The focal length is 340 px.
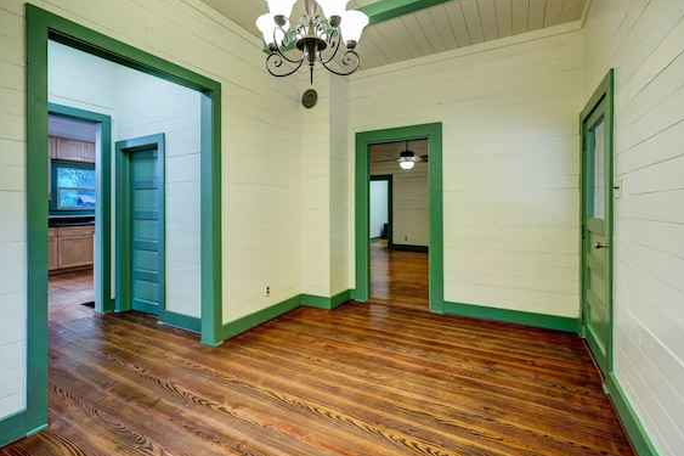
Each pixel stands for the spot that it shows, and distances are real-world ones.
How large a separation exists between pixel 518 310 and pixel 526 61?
255cm

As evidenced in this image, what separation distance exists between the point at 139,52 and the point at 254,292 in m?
2.28

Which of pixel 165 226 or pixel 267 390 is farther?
pixel 165 226

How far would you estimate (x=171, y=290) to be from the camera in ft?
11.3

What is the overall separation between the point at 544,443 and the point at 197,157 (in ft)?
11.0

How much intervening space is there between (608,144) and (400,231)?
25.5 feet

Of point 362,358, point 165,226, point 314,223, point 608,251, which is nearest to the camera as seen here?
point 608,251

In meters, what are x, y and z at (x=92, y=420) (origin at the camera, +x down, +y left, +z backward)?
(1.13, 1.47, -1.96)

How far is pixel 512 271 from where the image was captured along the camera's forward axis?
3.61m

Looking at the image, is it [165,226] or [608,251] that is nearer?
[608,251]

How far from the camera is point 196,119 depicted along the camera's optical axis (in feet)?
10.6

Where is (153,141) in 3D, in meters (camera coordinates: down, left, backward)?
(-0.92, 2.02, -3.50)

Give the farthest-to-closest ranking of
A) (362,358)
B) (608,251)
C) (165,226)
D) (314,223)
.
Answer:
(314,223), (165,226), (362,358), (608,251)

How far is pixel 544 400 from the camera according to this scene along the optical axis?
223 cm

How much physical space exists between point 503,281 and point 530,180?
108 cm

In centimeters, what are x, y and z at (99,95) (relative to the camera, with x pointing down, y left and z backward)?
(-149, 273, -363)

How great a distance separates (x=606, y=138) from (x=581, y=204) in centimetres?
116

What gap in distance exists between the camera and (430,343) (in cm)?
313

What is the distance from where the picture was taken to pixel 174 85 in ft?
11.0

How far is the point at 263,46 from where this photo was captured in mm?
3407

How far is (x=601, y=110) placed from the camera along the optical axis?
8.32 feet

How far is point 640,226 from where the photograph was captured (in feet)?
5.91

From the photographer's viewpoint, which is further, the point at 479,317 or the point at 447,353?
the point at 479,317
